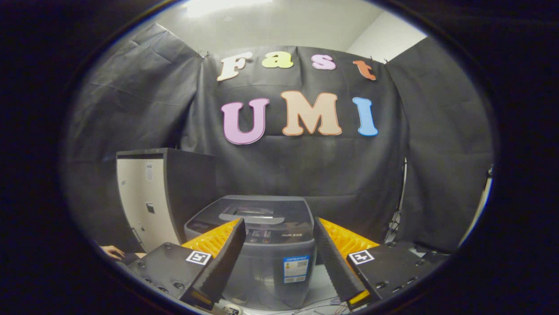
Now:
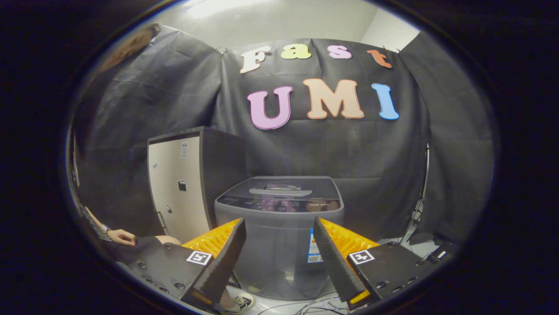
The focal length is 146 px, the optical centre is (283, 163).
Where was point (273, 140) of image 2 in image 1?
[246, 156]
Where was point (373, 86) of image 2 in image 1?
[354, 100]
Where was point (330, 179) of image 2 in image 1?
[303, 201]
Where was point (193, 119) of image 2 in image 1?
[164, 129]
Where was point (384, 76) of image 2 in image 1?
[367, 89]
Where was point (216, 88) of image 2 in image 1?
[190, 96]
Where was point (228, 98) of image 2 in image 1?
[201, 108]
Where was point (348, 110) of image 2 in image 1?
[325, 126]
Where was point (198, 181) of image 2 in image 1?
[165, 205]
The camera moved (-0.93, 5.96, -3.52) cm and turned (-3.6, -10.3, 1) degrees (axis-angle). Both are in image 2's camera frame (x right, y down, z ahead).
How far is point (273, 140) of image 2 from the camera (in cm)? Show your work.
In image 1: (246, 156)
Lens distortion: small
With the camera's turn undone = (246, 156) rotated by (3.6, 10.3, -1) degrees = (273, 147)
Disparity in y = 147 - 140 = 7 px, too small to triangulate
Depth by eye: about 83.7 cm
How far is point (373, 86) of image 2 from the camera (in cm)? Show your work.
In image 1: (354, 100)
Lens distortion: too large to triangulate
Depth by eye: about 66.1 cm
